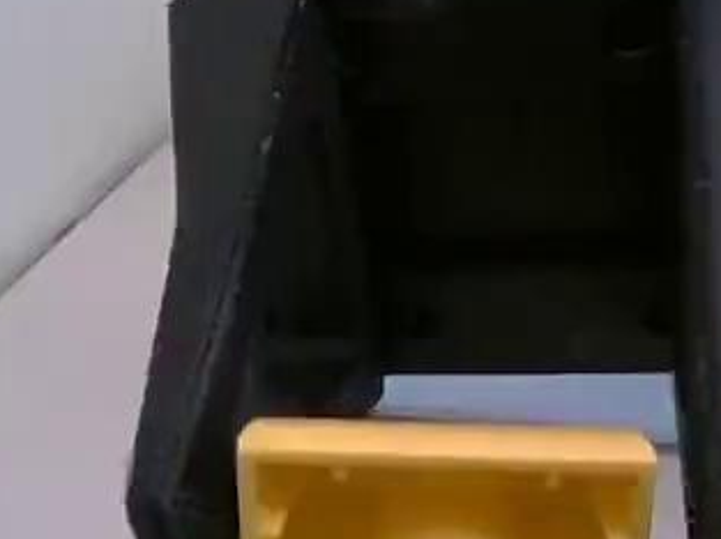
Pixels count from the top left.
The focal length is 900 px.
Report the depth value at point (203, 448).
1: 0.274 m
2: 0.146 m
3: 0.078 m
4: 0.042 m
3: 0.078 m

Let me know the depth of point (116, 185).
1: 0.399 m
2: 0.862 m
2: 0.862 m

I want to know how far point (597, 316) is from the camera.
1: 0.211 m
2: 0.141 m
2: 0.141 m

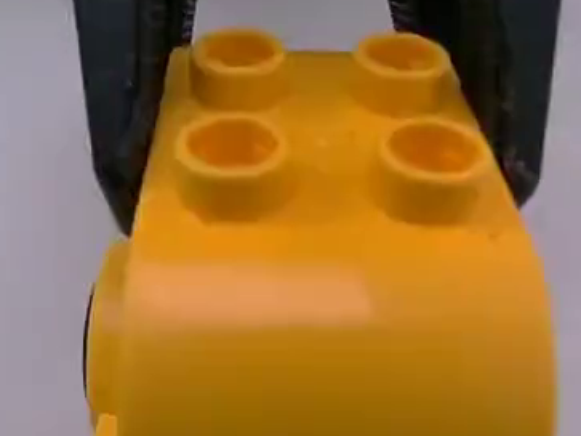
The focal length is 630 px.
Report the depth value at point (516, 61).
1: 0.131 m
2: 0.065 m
2: 0.065 m

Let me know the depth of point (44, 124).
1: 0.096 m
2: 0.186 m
2: 0.186 m

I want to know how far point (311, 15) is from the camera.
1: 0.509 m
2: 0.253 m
2: 0.253 m

